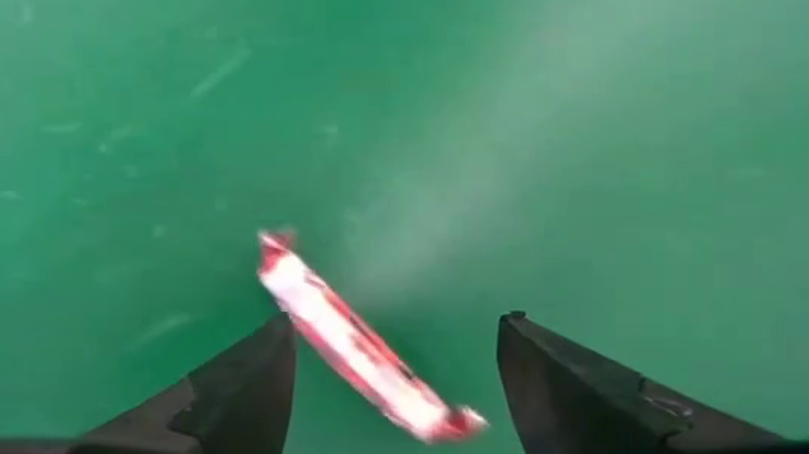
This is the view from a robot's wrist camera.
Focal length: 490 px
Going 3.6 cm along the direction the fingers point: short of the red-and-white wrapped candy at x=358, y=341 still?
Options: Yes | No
No

